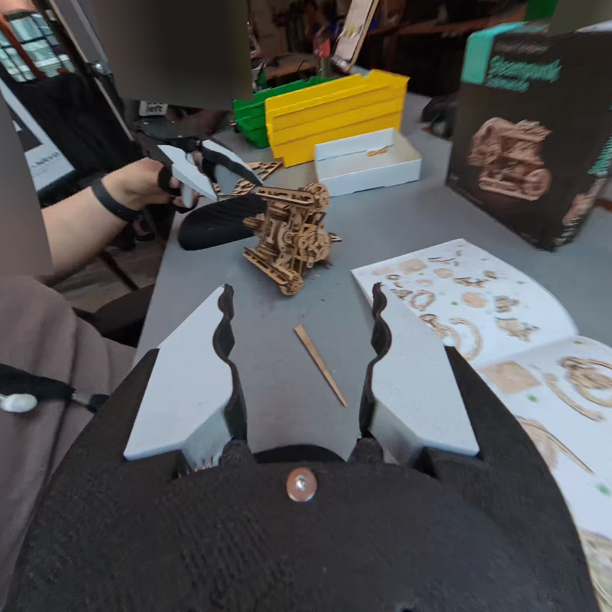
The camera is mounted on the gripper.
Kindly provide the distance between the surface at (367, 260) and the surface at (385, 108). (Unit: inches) 16.4 inches.
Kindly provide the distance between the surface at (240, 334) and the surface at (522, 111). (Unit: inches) 14.4 inches.
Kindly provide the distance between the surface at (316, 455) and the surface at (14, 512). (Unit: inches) 8.2 inches.
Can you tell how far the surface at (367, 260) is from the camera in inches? 12.8 inches.
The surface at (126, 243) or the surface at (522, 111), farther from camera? The surface at (126, 243).
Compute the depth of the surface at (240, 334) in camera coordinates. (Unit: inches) 11.3 inches.
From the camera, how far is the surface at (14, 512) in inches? 6.8 inches.
